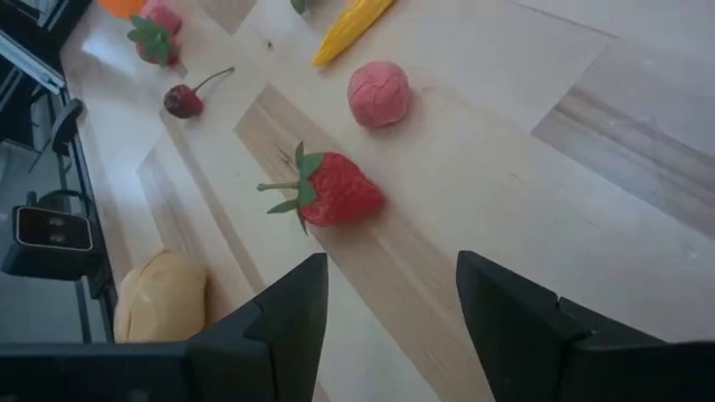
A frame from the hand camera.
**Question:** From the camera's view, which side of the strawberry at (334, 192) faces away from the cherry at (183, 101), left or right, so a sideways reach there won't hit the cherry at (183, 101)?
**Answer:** right

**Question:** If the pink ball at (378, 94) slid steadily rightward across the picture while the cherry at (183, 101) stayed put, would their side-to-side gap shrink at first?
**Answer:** no

